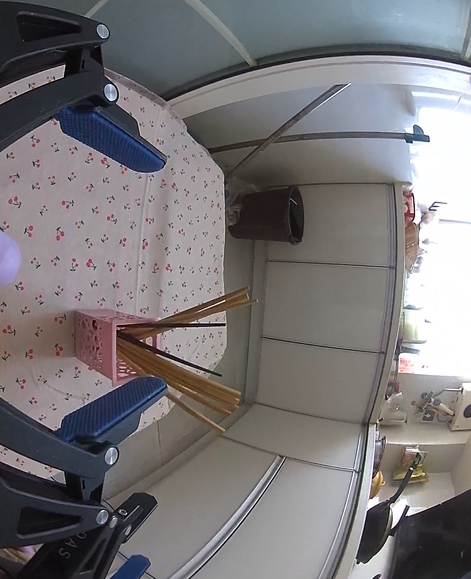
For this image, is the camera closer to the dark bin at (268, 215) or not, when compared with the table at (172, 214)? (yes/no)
No.
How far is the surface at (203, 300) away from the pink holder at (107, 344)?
30.7 cm.
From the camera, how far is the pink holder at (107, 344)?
25.4 cm.
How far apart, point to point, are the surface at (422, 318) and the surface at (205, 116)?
147.3 cm.
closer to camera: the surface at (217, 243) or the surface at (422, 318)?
The surface at (217, 243).
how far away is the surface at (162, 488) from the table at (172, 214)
87.9 cm.
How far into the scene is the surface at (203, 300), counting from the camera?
55.1 cm.
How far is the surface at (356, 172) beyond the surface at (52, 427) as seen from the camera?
68.0 cm.
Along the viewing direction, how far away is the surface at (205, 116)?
62.6 cm.
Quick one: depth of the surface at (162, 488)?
66.0 cm.
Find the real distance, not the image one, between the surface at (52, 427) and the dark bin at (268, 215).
96.6 cm.
